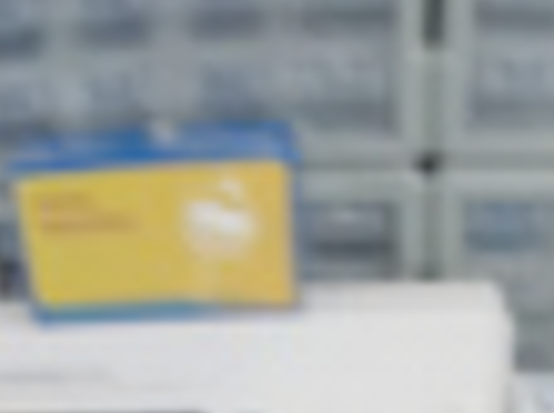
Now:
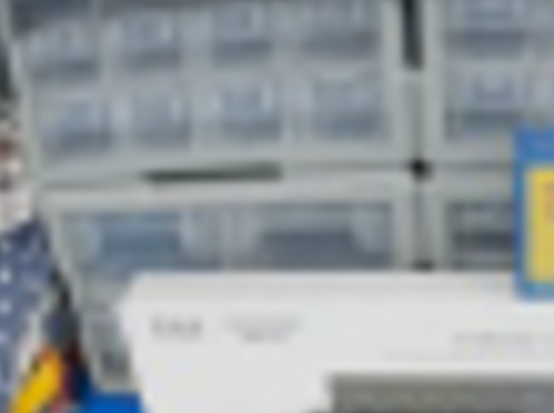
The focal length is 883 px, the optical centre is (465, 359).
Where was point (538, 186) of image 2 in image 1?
[27, 200]
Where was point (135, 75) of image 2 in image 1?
out of view
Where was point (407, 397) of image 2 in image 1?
out of view
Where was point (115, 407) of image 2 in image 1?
out of view
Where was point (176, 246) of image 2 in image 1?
out of view
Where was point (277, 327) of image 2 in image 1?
out of view
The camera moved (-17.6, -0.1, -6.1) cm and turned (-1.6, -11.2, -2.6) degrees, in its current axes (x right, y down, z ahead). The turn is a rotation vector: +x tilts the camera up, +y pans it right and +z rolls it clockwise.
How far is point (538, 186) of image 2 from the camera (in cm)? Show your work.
Same point in image 1: (27, 200)
Lens distortion: too large to triangulate
Estimated depth ≈ 49.6 cm
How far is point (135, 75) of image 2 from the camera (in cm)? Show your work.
Same point in image 1: out of view, so can't triangulate
Estimated depth ≈ 54.0 cm
